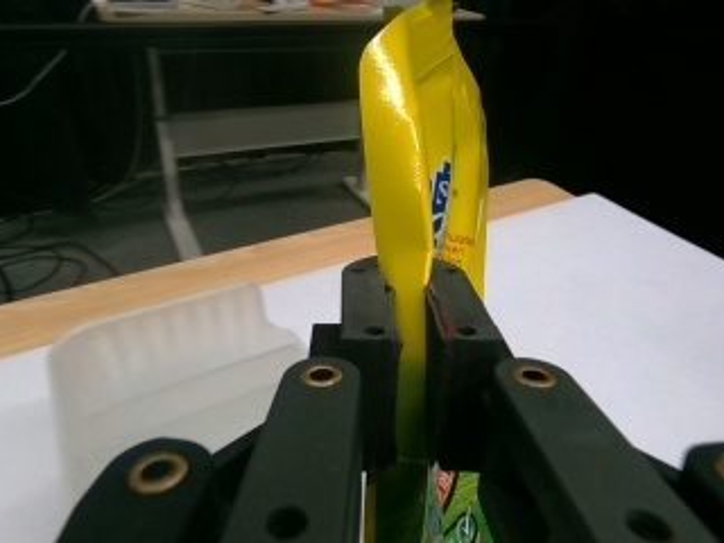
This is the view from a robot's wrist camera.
Please report the distance between the lens and the surface at [252, 175]. Answer in a sentence.
Answer: The depth is 203.4 cm.
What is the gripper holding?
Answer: a shiny yellow and green packet
From this vantage point, how far off is the translucent white plastic holder seen at [159, 363]? Tell me briefly.
Answer: Roughly 30.6 cm.
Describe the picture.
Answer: A black gripper holds a shiny yellow and green packet above a white-topped table, with a translucent plastic container to the left and another table in the dark background.
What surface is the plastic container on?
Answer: a white-covered table with a wooden edge
